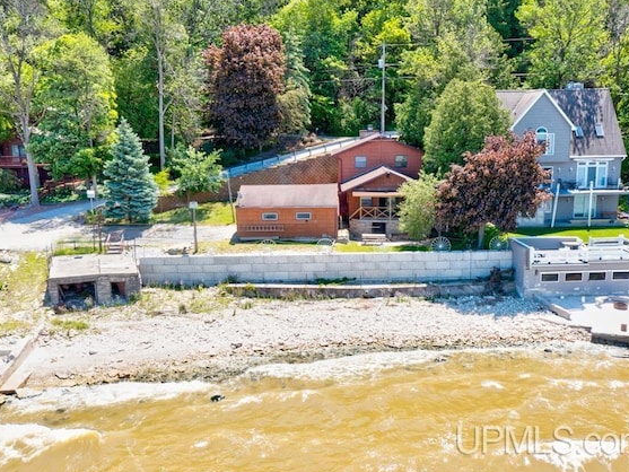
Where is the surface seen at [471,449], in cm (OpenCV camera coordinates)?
(421, 575, 1626)

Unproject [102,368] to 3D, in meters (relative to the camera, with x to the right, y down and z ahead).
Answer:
(-7.18, 4.49, 20.18)

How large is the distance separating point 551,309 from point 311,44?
3190 centimetres

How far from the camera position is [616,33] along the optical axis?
40357mm

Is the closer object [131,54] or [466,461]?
[466,461]

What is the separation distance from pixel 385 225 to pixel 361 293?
6596 mm

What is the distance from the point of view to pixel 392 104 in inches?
1897

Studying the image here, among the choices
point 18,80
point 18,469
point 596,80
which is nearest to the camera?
point 18,469

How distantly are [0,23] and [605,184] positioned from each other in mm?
33818

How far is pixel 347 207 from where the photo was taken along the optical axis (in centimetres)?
3396

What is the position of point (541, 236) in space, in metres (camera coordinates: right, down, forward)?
(10.99, 0.03, 29.39)

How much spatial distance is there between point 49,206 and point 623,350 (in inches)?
1192

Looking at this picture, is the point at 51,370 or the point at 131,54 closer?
the point at 51,370

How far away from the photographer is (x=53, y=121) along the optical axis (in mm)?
34682

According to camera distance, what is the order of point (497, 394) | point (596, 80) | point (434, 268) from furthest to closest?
point (596, 80) → point (434, 268) → point (497, 394)

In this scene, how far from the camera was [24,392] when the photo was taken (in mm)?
18774

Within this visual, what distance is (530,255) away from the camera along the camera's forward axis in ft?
83.6

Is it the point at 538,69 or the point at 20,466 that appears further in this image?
the point at 538,69

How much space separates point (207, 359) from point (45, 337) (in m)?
6.41

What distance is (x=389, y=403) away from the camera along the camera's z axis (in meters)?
18.3

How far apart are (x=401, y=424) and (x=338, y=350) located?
470 cm

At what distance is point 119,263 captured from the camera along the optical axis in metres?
25.8

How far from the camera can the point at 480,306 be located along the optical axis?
82.3ft
